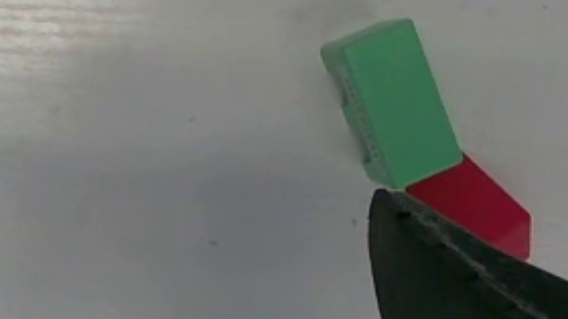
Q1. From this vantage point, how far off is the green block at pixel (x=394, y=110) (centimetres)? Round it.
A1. about 30 cm

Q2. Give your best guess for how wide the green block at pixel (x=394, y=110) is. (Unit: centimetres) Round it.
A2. about 4 cm

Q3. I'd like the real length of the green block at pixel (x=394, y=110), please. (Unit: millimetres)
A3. about 60 mm

